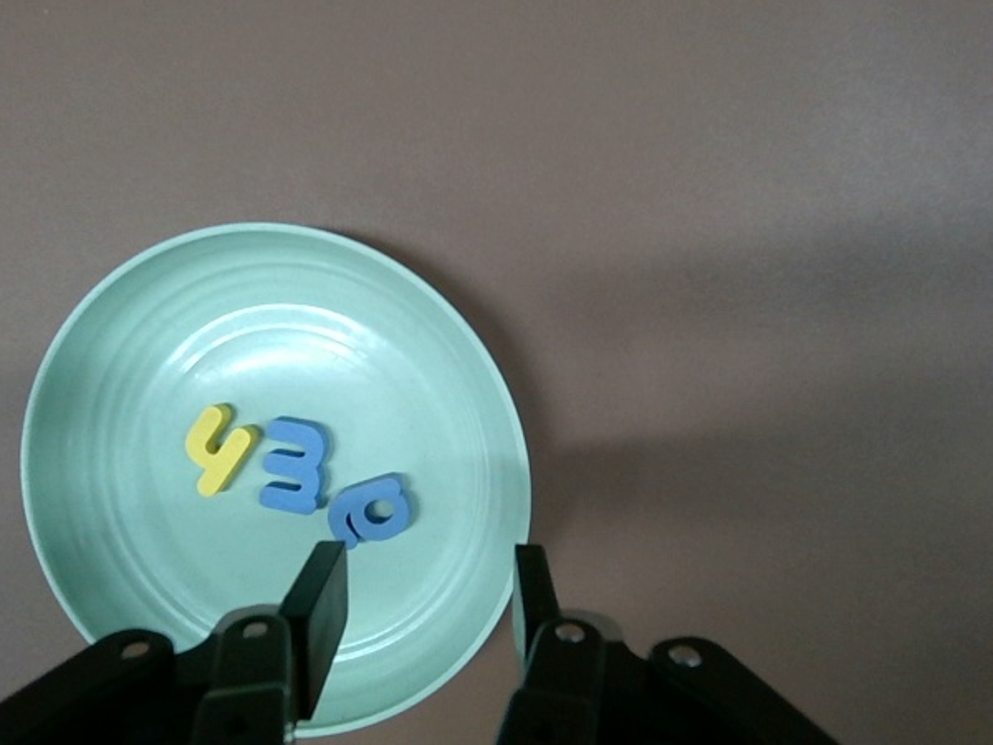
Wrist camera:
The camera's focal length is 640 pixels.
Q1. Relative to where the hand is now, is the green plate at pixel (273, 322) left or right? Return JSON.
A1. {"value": "left"}

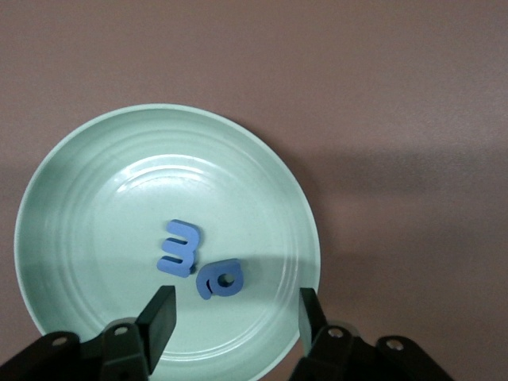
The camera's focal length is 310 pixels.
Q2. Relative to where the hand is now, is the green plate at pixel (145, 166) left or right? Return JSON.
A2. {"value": "left"}

